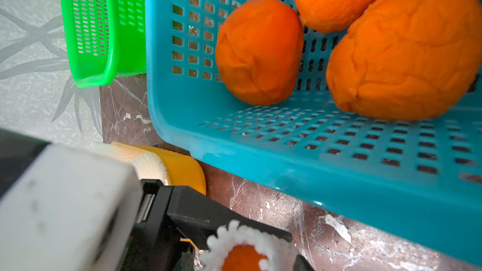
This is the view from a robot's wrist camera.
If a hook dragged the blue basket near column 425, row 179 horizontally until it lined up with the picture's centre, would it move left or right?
Left.
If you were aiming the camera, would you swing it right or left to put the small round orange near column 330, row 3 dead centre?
Right.
